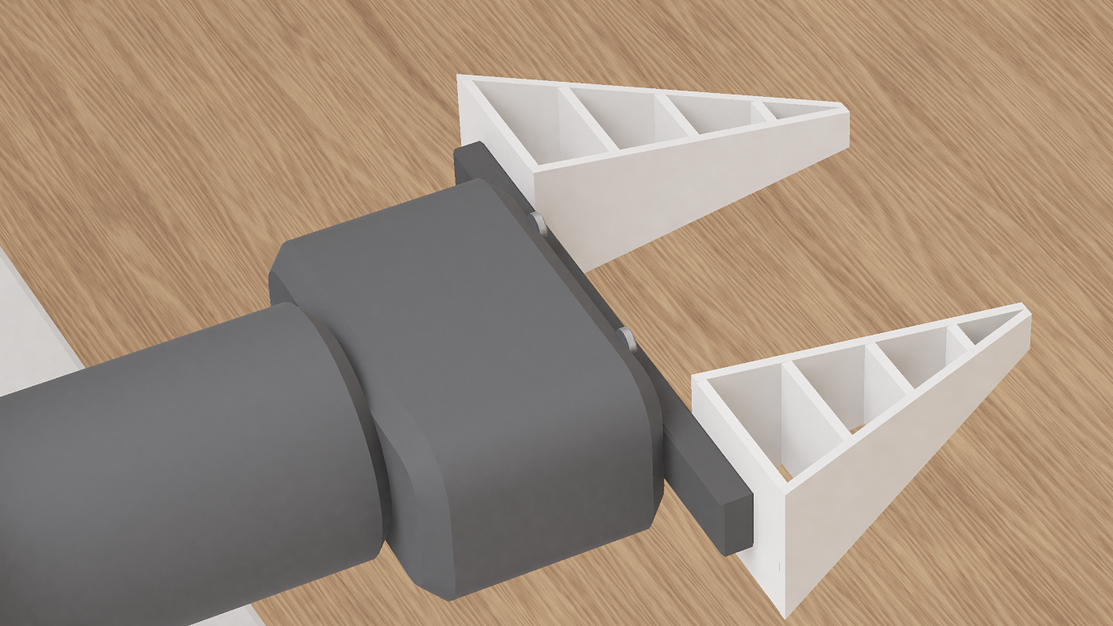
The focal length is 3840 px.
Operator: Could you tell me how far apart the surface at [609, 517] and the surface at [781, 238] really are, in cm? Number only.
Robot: 150
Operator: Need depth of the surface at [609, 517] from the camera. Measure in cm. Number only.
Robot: 63
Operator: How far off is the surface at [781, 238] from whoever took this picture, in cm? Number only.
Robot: 211
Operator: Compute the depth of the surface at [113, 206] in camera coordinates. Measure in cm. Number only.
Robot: 215
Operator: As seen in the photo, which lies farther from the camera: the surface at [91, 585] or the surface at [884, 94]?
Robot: surface at [884, 94]
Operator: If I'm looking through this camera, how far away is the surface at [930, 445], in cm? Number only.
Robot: 64
